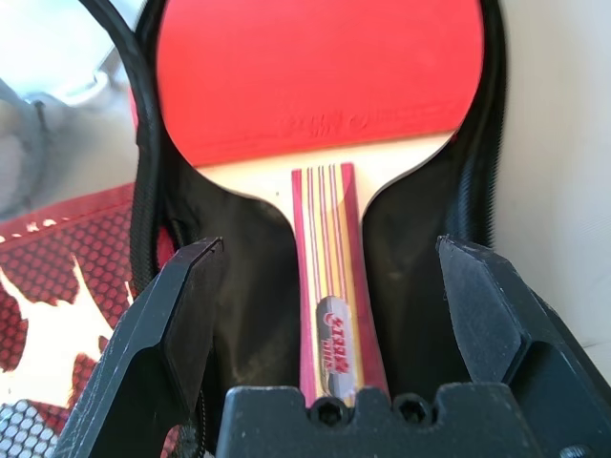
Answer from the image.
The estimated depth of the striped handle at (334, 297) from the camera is 13 cm.
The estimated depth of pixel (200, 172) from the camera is 17 cm.
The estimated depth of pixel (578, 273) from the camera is 13 cm.
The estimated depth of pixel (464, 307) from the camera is 10 cm.
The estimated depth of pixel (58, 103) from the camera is 20 cm.
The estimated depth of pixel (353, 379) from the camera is 12 cm.
